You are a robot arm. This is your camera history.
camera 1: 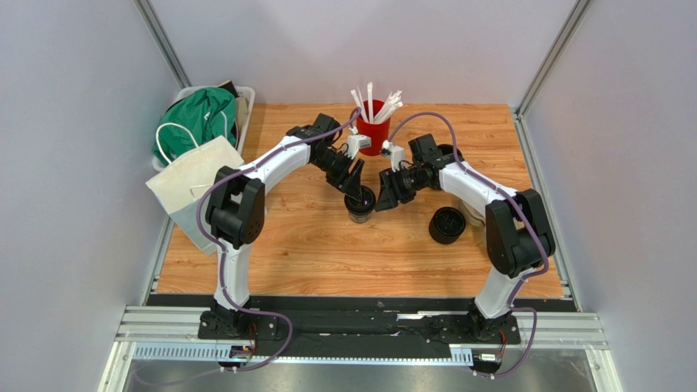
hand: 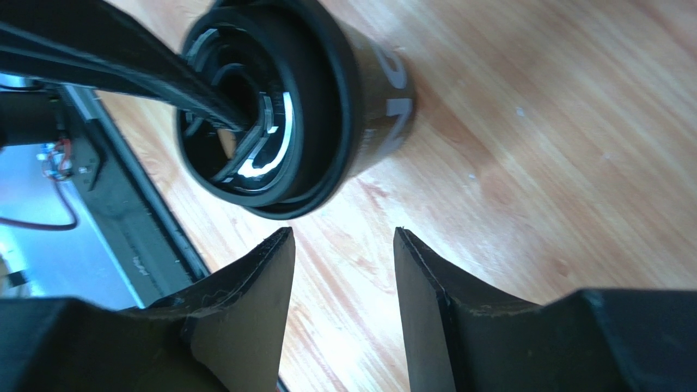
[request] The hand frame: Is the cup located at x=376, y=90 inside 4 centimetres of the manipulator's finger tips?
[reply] no
